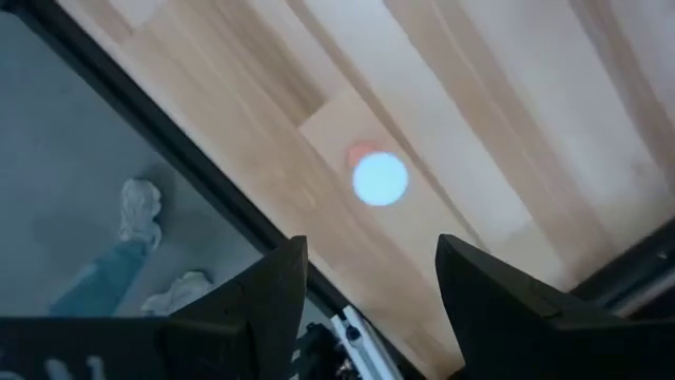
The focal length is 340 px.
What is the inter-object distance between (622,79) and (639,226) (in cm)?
11.1

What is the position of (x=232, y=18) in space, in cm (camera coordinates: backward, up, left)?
(-19.4, 9.9, 6.1)

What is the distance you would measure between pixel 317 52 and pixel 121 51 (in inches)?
4.41

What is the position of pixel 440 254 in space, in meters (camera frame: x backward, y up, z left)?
(-0.104, -0.019, -0.031)

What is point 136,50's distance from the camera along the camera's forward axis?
19.4cm

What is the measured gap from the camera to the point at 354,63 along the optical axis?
20.7 centimetres

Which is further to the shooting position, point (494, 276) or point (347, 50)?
point (347, 50)

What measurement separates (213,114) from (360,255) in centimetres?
13.3

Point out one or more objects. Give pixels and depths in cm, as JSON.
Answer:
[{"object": "white-capped orange bottle", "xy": [381, 176], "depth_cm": 16.3}]

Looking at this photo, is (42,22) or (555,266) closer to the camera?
(42,22)

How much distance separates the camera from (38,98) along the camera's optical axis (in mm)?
737

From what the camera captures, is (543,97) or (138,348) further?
(543,97)

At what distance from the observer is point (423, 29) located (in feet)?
0.68

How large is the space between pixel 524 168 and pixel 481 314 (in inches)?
7.36

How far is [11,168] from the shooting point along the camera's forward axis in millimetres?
781

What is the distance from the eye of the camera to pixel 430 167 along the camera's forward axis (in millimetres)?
228

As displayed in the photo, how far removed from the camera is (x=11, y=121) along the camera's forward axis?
75.0 centimetres

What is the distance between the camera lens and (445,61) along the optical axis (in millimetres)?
212
